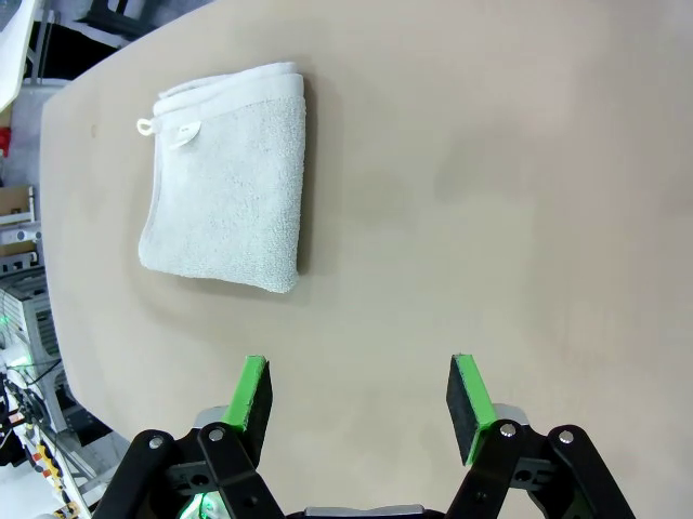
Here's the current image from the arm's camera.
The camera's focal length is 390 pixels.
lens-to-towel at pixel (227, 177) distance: 315 millimetres
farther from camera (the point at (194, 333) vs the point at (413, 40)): the point at (194, 333)
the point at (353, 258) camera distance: 296 millimetres
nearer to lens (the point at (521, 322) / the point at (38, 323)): the point at (521, 322)
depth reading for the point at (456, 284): 263 millimetres
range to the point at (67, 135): 488 millimetres
